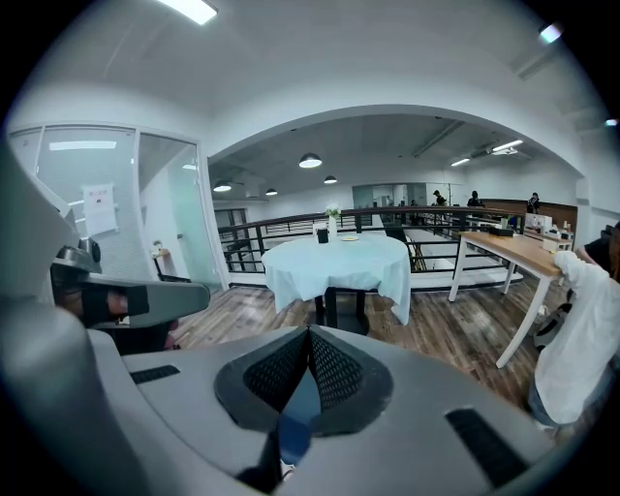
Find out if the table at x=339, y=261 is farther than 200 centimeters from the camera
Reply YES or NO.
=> NO
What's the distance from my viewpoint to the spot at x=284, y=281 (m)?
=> 0.708 meters
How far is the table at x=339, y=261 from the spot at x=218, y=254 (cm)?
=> 201.2 centimeters
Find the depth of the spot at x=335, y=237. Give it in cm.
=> 128.1 centimeters
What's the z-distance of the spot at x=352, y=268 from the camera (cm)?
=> 61.2 centimeters
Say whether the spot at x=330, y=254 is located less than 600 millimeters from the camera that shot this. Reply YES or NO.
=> NO
